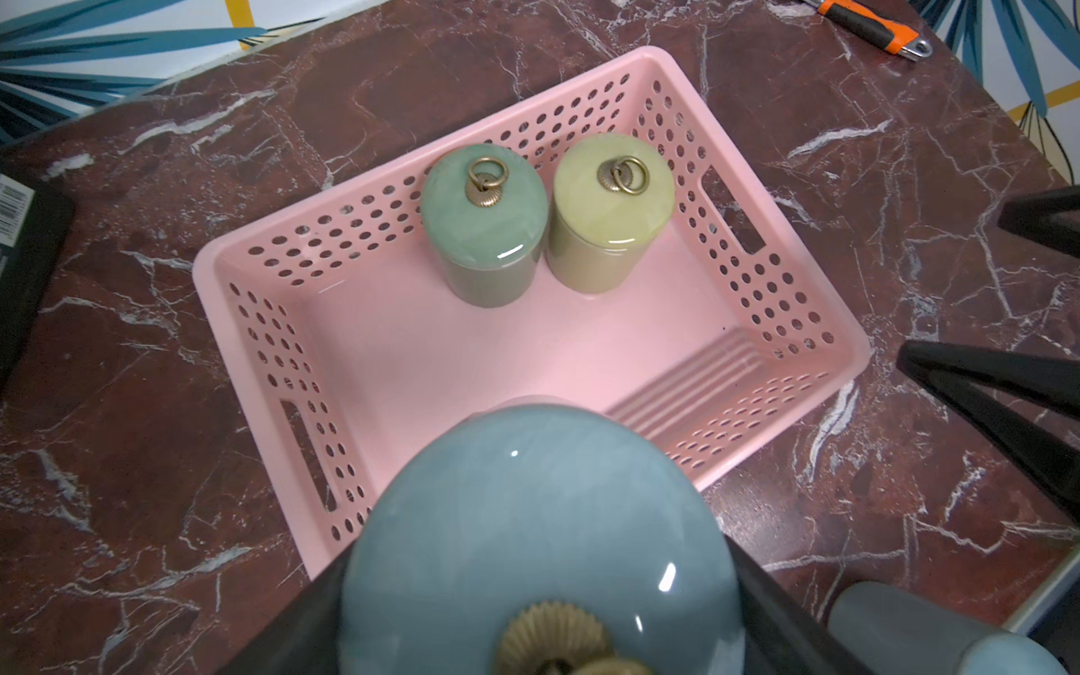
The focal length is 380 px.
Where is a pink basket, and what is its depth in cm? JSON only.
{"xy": [252, 327], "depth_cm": 22.6}
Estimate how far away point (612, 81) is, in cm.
28.3
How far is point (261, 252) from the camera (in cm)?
24.0
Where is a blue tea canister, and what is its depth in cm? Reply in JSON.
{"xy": [536, 525], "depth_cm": 6.6}
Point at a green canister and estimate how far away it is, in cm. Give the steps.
Location: (485, 222)
Opposite edges: (432, 245), (548, 201)
Size in pixels = √((548 − 432)² + (245 − 201)²) = 124 px
True size ≈ 7.6 cm
Distance = focal length × true size ÷ size in pixels = 380 × 7.6 ÷ 124 = 23.3 cm
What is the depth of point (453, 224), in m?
0.225
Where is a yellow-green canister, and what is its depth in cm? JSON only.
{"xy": [608, 210], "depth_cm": 23.3}
